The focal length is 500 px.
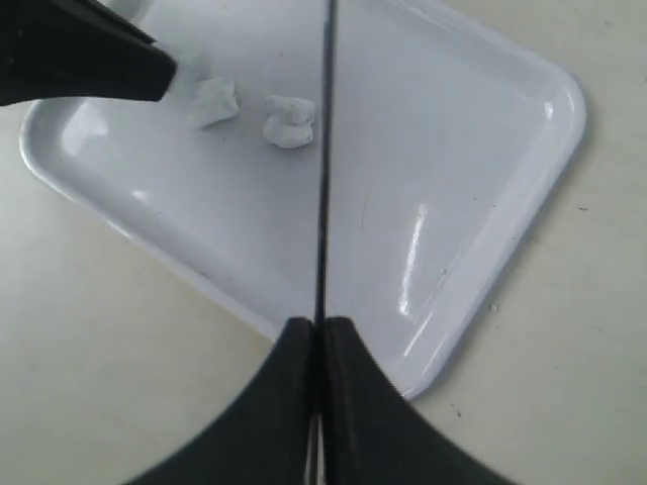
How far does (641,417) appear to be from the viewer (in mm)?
236

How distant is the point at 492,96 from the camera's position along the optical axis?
0.863 ft

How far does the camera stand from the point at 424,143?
0.263 meters

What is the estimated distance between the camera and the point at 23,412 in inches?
10.43

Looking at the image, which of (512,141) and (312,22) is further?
(312,22)

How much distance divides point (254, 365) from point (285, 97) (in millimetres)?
144

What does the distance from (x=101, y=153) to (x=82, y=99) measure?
34 mm

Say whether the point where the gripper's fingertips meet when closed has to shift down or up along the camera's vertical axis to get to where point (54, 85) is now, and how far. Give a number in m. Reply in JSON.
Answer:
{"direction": "up", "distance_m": 0.084}

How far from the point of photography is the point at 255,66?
27.9 cm

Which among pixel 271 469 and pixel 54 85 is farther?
pixel 54 85

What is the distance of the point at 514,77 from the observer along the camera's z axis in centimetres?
26.2

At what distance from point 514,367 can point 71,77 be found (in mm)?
234

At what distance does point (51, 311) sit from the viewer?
271mm

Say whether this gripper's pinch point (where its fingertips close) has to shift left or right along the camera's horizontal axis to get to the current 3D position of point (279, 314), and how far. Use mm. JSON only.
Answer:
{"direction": "left", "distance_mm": 21}

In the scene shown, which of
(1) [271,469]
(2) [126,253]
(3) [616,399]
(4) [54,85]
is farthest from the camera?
(2) [126,253]

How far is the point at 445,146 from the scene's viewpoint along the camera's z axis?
262 millimetres

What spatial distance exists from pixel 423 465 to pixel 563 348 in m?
0.211

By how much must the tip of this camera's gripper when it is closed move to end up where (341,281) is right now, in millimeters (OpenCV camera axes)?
(11, -1, 137)

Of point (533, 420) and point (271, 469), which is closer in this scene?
point (271, 469)

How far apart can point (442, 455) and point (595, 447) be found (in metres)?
0.218

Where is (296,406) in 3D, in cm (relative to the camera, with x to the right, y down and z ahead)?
(-0.4, 2.9, 7.9)

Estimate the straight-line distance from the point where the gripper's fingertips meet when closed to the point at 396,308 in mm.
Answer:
139

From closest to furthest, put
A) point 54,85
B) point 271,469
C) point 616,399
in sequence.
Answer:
1. point 271,469
2. point 54,85
3. point 616,399

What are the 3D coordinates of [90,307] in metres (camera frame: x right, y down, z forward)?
(-0.124, 0.046, 0.269)

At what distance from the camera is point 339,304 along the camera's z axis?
0.840ft

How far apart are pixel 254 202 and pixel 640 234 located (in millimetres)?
196

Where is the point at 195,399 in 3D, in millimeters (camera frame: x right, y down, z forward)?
(-65, 91, 257)
